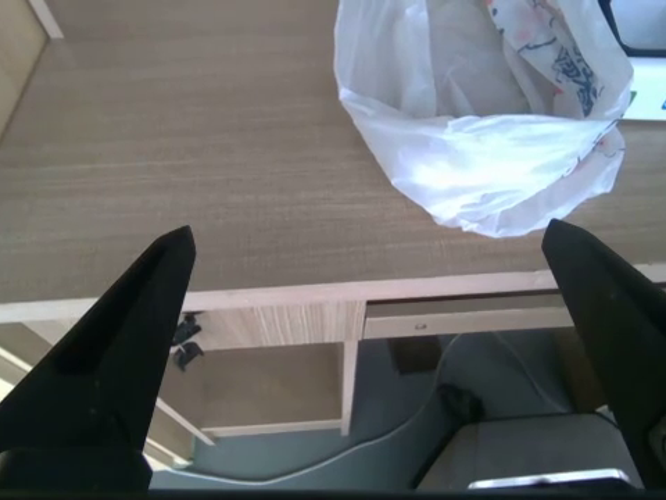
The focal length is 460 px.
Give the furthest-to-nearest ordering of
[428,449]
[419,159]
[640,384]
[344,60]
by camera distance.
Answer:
[428,449], [344,60], [419,159], [640,384]

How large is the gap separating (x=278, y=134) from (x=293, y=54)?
0.11 metres

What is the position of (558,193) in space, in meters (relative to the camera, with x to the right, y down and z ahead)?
(0.146, -0.036, 0.304)

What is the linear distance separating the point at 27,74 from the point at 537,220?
0.45 metres

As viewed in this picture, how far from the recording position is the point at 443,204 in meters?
0.30

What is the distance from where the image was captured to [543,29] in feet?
1.28

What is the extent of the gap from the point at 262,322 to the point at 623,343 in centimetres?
30.5

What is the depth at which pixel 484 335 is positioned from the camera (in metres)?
0.97

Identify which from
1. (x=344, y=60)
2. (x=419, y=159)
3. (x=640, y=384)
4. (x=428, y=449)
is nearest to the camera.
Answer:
(x=640, y=384)

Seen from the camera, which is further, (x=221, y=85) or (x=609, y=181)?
(x=221, y=85)

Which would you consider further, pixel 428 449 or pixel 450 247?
pixel 428 449

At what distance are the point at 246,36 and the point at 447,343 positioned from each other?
0.72 m

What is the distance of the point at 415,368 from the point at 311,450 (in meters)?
0.26

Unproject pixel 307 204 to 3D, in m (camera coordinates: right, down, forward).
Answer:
(-0.020, -0.032, 0.341)

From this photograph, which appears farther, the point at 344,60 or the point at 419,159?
the point at 344,60

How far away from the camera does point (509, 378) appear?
92.1 cm

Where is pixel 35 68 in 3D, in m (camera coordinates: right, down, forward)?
(-0.282, -0.171, 0.429)

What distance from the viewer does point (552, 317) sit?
16.80 inches

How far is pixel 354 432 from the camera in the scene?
86.7 centimetres

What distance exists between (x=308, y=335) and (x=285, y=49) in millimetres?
275

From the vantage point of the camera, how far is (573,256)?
115 mm

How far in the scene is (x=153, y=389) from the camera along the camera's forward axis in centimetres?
9.8

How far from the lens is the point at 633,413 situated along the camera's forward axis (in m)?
0.09
